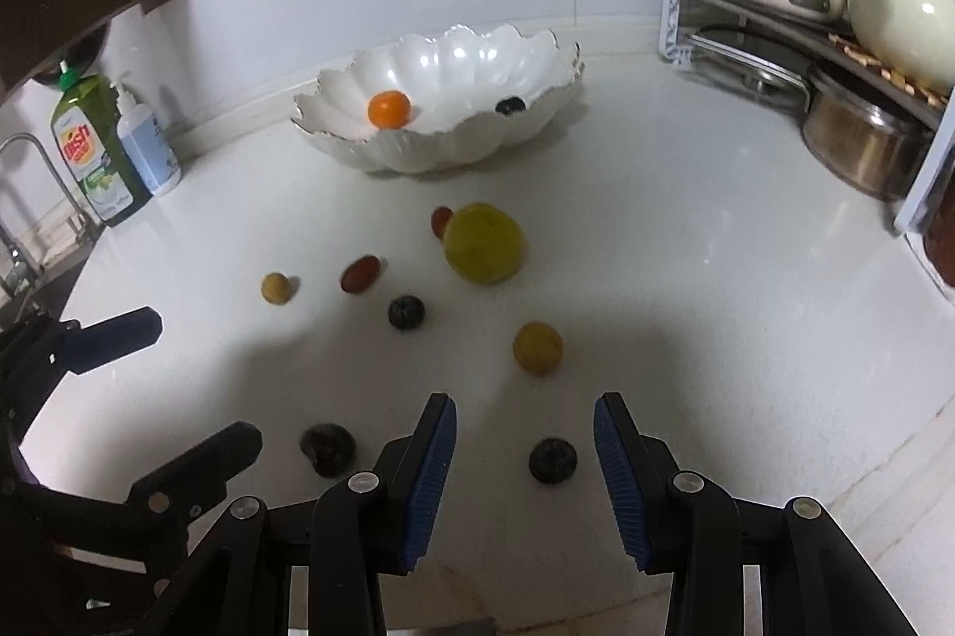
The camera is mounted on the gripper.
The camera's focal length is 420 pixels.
1. Would it be wrong to deny that the dark berry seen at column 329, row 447 is to the left of the yellow-green fruit seen at column 483, row 240, from the camera's perspective? Return JSON.
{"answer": "yes"}
2. If a short strip of tape had to go all the way around its width, which is it less likely to reach around, the dark berry or the yellow-green fruit seen at column 483, row 240? Return JSON.
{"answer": "the yellow-green fruit"}
3. Should the robot plan a narrower path for the blueberry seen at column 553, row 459 than for the yellow-green fruit seen at column 483, row 240? Return JSON.
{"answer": "yes"}
4. In a mirrored copy of this image, which would be further right, the blueberry or the dark berry? Return JSON.
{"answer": "the dark berry"}
